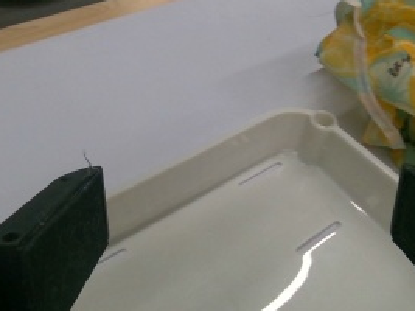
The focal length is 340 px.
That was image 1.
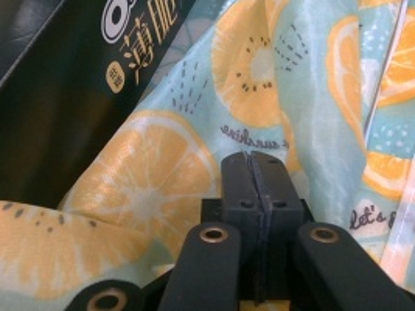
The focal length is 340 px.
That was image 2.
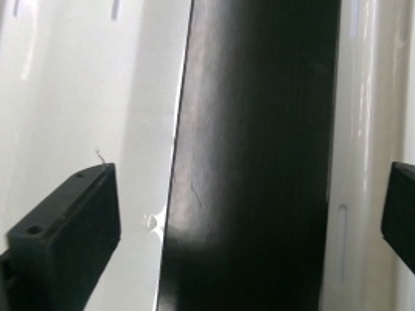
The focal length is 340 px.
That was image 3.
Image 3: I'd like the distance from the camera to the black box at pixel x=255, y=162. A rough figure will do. 10 cm
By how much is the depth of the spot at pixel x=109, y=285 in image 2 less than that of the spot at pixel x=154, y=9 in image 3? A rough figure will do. 11 cm
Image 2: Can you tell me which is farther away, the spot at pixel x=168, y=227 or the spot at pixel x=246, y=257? the spot at pixel x=168, y=227
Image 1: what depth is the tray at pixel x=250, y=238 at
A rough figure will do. 20 cm
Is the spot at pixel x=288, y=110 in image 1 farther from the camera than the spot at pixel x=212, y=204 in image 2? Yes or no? yes
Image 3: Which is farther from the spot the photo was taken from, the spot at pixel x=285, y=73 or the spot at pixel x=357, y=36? the spot at pixel x=357, y=36
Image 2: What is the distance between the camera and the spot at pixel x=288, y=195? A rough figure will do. 8 cm
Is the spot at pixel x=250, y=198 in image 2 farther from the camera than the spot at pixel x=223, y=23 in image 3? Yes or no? no
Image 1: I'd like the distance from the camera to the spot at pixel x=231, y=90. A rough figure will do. 28 cm
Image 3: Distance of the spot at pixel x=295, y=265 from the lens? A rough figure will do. 10 cm
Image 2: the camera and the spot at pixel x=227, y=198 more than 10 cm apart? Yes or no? no
